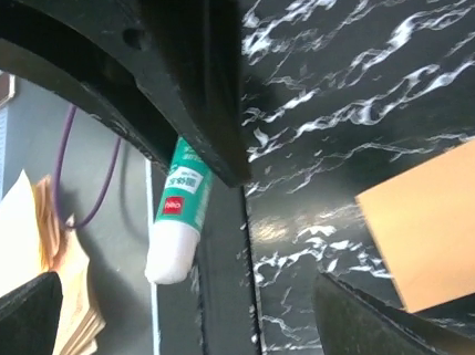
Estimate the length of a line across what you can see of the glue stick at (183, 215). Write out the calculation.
Physical span ≈ 1.9 cm
Edge pixels: (158, 208), (203, 221)
Span in pixels = sqrt((203 - 158)^2 + (221 - 208)^2) = 47 px
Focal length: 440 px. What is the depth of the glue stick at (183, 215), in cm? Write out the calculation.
Depth = focal length * physical span / span in pixels = 440 * 1.9 / 47 = 17.8 cm
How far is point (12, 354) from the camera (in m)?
0.109
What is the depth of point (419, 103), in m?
0.373
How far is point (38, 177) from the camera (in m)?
0.695
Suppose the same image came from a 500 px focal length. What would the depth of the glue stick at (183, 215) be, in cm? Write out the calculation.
Depth = focal length * physical span / span in pixels = 500 * 1.9 / 47 = 20.2 cm
